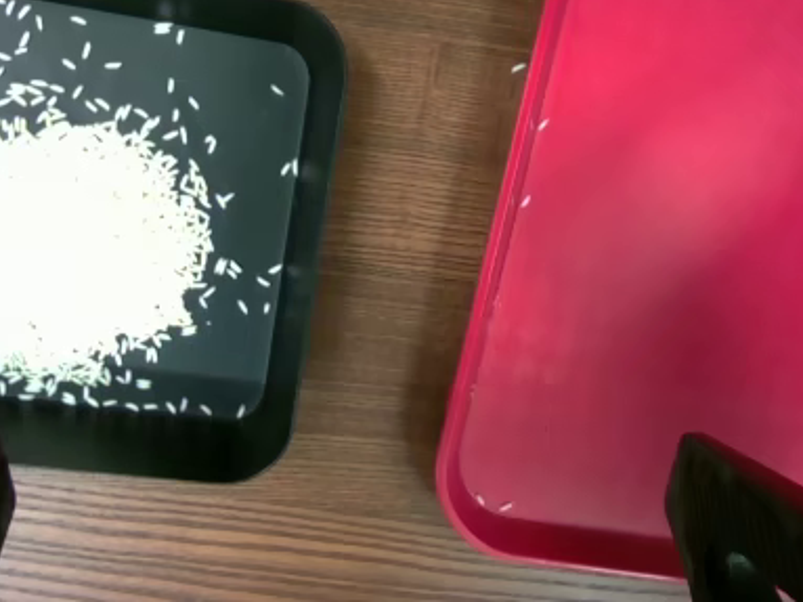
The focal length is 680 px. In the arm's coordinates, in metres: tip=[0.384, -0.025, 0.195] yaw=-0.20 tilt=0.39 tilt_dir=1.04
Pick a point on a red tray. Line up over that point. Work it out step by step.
Red tray: at (751, 244)
Where the gripper would land: (281, 262)
Gap right in the picture: about 0.226 m
Gap up in the picture: about 0.005 m
Picture right, in the arm's axes = (cos(yaw), sin(yaw)) = (cos(-0.20), sin(-0.20)) = (0.980, -0.199)
Picture up, in the arm's axes = (-sin(yaw), cos(yaw)) = (0.199, 0.980)
Move = gap right * picture right + gap up * picture up = 0.226 * (0.980, -0.199) + 0.005 * (0.199, 0.980) = (0.222, -0.040) m
Target = tip + move = (0.384, -0.025) + (0.222, -0.040) = (0.606, -0.065) m
Distance to move = sqrt(0.222^2 + (-0.040)^2) = 0.226 m
Already lined up (within 0.02 m)? 0.226 >= 0.02, so no
